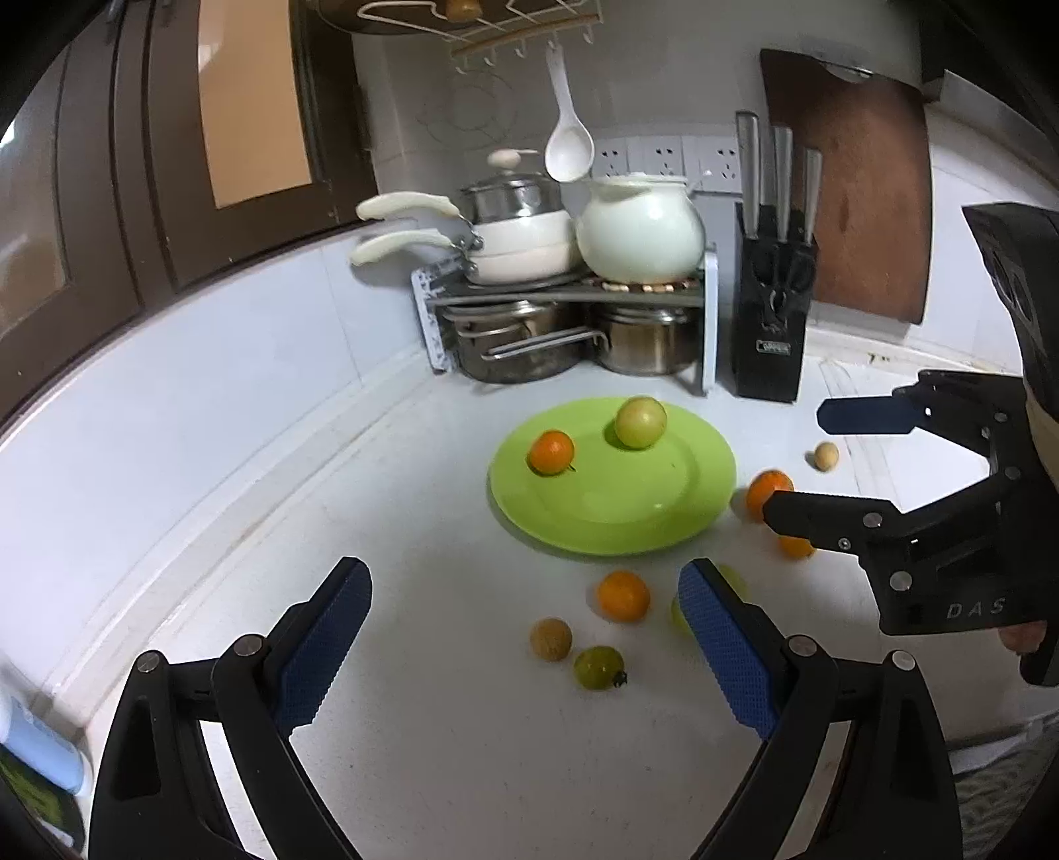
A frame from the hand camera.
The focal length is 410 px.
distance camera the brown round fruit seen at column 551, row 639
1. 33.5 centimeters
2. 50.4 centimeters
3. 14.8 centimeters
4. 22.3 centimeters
4. 22.3 centimeters

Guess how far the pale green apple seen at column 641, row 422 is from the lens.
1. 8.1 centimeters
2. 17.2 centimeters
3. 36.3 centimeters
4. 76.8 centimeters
3. 36.3 centimeters

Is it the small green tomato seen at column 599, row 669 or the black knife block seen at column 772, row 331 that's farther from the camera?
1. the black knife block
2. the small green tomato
1. the black knife block

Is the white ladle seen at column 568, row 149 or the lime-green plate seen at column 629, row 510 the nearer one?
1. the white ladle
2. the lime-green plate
2. the lime-green plate

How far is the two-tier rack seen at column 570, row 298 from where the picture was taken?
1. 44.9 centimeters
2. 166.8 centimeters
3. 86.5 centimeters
1. 44.9 centimeters

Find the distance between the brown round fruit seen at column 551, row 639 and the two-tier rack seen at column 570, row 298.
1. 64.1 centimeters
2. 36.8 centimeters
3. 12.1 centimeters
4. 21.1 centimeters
2. 36.8 centimeters

